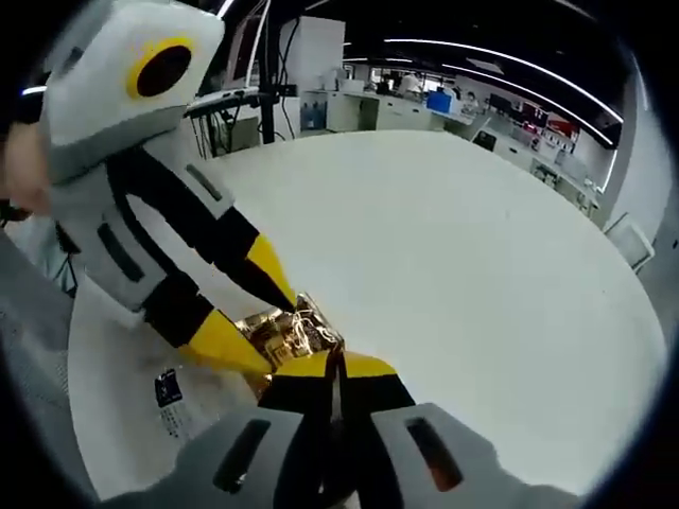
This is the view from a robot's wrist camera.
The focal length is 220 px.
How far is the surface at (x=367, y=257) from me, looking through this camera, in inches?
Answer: 7.5 inches
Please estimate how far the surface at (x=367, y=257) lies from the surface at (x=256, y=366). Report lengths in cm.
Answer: 12.9 centimetres
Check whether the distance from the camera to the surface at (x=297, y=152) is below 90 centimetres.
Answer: yes
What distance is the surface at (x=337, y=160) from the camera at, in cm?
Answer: 36.3 centimetres
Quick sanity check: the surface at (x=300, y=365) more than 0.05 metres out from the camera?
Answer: yes
